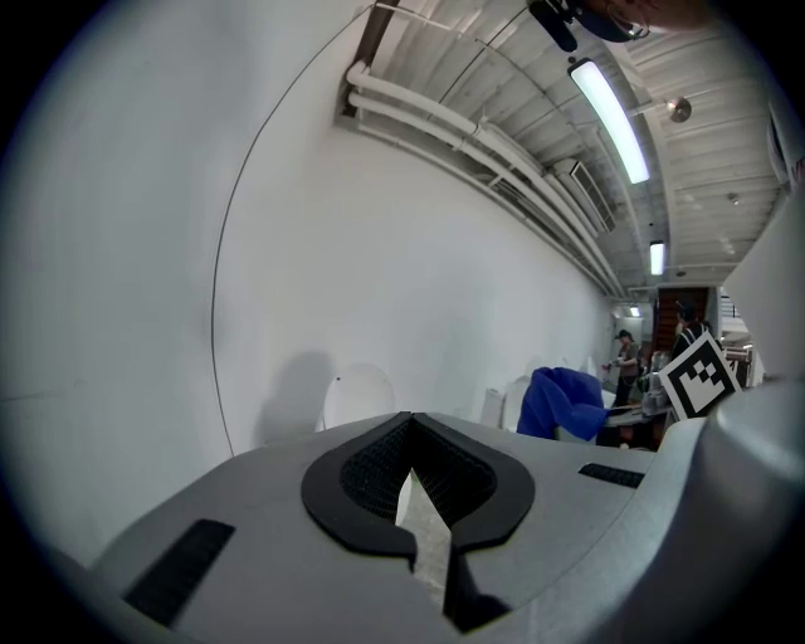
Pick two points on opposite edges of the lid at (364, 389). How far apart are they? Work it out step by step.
Real span ≈ 35.6 cm
Edges: (325, 399), (390, 384)
Apparent span = √((390 - 325)² + (399 - 384)²) = 67 px
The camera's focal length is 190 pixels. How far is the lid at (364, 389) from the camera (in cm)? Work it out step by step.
Depth = focal length · real span / apparent span = 190 · 35.6 / 67 = 101.0 cm
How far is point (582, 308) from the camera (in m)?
2.681
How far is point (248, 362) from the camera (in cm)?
96.8
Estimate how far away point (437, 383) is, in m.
1.512
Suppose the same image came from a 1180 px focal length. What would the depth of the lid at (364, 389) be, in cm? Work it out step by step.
Depth = focal length · real span / apparent span = 1180 · 35.6 / 67 = 627.0 cm
